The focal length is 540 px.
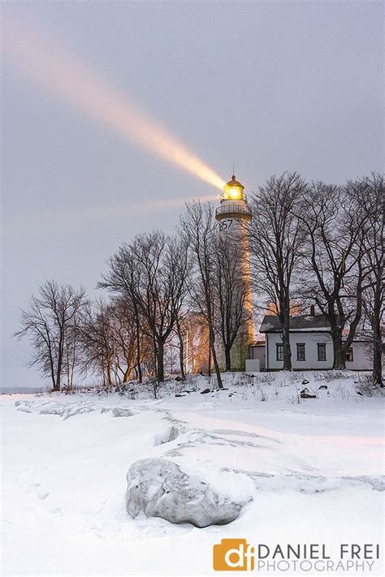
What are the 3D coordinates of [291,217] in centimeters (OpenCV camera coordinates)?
(640, -463, 3512)

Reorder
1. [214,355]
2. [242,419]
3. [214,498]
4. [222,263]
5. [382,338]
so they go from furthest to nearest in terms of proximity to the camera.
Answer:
[222,263] > [214,355] > [382,338] > [242,419] > [214,498]

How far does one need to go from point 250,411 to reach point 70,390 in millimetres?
26338

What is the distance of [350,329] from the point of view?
3322 cm

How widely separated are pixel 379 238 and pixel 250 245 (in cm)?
938

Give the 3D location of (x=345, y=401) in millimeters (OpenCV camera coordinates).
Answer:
(6377, 4702, 22562)

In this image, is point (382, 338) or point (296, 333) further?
point (296, 333)

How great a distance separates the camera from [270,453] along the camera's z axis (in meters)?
7.90

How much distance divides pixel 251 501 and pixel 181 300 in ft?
113

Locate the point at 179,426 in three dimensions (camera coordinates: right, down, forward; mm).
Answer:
(-231, 2533, 9938)

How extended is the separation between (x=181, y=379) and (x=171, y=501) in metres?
29.9

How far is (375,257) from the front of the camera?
2866 centimetres

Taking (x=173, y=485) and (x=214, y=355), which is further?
(x=214, y=355)

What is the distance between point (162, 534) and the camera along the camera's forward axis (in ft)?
18.3

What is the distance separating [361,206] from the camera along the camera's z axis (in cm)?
3238

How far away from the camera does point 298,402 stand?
21.9 meters

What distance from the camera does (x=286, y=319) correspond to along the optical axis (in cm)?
3588

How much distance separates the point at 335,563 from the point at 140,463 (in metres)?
2.63

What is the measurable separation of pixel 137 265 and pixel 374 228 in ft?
57.3

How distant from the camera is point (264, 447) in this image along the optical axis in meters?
8.23

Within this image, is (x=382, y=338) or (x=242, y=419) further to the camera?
(x=382, y=338)

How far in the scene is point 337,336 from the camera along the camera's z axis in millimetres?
33562

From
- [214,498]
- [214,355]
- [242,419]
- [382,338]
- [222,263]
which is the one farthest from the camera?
[222,263]
